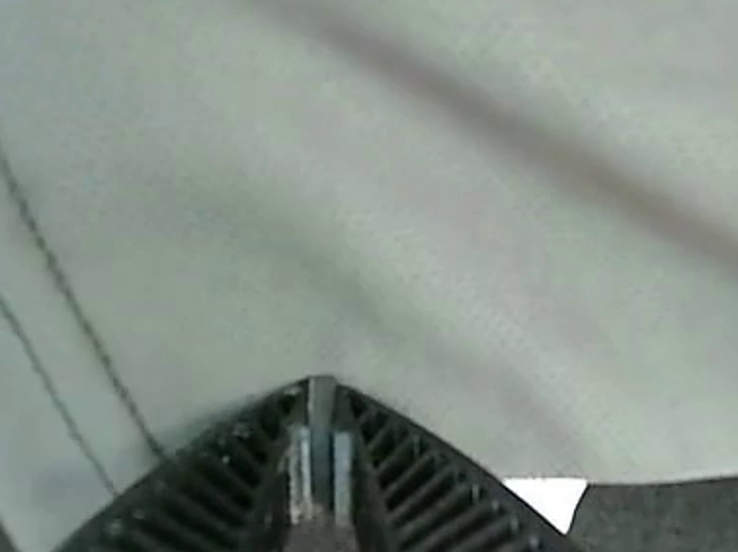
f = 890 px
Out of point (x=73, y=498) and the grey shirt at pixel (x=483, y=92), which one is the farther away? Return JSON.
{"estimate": "point (x=73, y=498)"}
